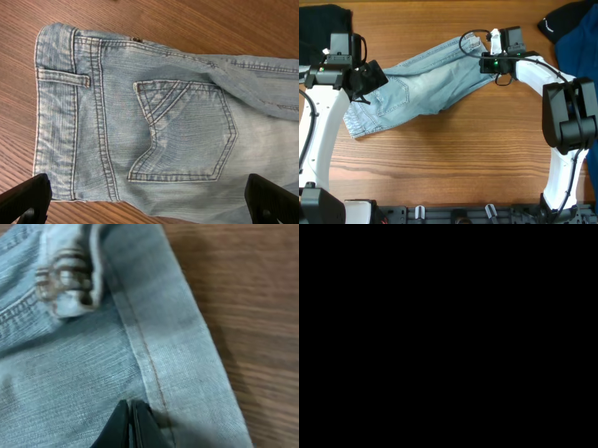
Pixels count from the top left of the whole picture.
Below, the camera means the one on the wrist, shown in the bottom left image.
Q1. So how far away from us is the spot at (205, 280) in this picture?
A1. 0.095 m

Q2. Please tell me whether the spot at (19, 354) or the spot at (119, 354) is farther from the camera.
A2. The spot at (19, 354)

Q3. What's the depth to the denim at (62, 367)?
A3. 0.112 m

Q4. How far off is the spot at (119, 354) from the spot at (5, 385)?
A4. 0.078 m

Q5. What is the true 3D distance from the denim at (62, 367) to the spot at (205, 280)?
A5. 0.089 m

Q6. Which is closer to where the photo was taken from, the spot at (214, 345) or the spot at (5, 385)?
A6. The spot at (214, 345)

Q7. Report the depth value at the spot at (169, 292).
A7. 0.095 m

